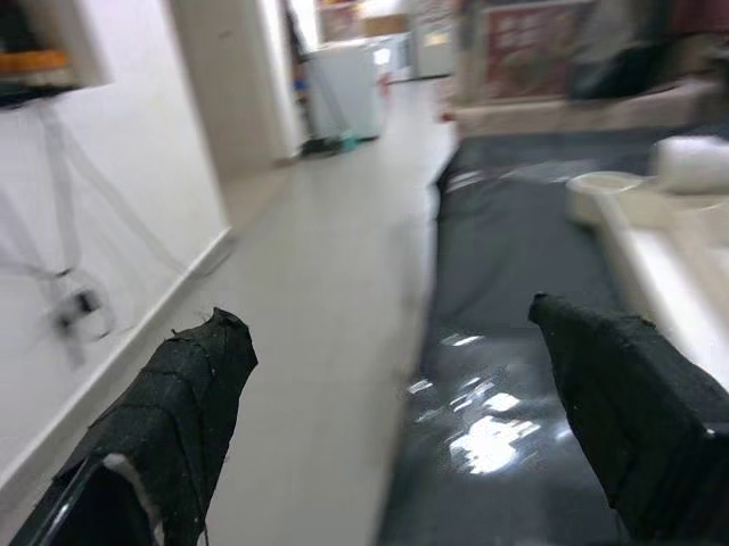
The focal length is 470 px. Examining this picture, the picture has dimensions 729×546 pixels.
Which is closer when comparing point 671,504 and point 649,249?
point 671,504

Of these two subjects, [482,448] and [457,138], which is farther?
[457,138]

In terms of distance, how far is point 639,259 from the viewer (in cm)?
35.1

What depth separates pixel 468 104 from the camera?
1.088 m

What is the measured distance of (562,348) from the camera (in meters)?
0.095

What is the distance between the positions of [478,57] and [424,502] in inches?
40.15

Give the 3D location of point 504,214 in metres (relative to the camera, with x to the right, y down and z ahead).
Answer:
(0.149, -0.065, 0.507)

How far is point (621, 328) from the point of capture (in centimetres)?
7.9

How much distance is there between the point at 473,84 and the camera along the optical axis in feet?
3.482

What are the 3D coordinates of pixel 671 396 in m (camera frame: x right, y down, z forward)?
(0.043, 0.017, 0.065)

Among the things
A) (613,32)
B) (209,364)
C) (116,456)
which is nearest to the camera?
(116,456)

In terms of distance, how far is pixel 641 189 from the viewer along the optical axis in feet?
1.376

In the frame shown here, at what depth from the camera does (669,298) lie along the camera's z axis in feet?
1.054

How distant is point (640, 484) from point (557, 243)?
394 mm

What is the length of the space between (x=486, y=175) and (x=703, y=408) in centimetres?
60.0

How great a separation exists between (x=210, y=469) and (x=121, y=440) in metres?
0.020

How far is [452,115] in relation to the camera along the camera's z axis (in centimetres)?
105.2

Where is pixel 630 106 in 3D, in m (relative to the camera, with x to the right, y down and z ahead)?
(0.563, -0.360, 0.985)

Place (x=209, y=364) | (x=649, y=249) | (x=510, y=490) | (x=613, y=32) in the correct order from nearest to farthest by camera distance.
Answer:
1. (x=209, y=364)
2. (x=510, y=490)
3. (x=649, y=249)
4. (x=613, y=32)

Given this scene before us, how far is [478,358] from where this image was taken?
31.3 cm

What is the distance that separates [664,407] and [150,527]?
0.241 ft

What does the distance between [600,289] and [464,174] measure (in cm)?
33.7
